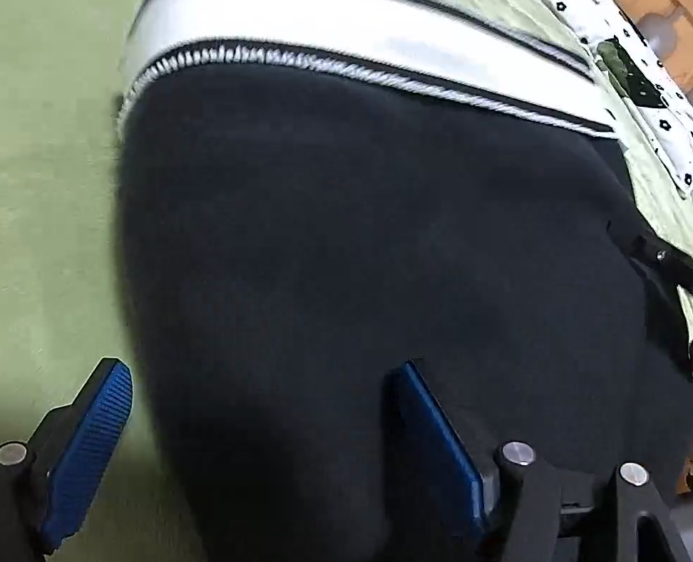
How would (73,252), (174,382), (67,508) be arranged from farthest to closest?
(73,252), (174,382), (67,508)

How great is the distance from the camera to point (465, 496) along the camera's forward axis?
0.242 ft

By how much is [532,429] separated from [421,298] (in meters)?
0.06

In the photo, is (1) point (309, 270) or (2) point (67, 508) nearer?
(2) point (67, 508)

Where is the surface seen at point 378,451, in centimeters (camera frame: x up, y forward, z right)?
(-4.3, 10.5, 0.9)

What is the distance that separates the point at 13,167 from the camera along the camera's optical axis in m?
0.12

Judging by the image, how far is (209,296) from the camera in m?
0.11

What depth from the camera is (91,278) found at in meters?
0.13

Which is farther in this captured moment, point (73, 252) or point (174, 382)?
point (73, 252)

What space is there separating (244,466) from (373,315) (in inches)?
2.09

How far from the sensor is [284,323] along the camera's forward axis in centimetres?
11.0

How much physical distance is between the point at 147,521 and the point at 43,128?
5.90 inches

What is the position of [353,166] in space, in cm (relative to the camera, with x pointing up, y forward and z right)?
(3.5, 13.4, 0.3)

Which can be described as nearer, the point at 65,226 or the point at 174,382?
the point at 174,382

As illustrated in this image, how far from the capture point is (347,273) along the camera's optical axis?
12.3cm

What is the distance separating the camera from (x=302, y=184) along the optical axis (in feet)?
0.41

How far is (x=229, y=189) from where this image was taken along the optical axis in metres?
0.12

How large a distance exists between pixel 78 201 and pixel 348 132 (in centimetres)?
9.8

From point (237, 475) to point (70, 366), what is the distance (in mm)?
63

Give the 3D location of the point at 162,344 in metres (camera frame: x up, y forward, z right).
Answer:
(-0.017, 0.108, -0.048)

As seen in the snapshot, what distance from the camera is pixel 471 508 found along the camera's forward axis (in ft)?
0.23

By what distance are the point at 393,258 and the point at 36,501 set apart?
0.367 ft

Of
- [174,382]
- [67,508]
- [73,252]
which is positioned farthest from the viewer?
[73,252]
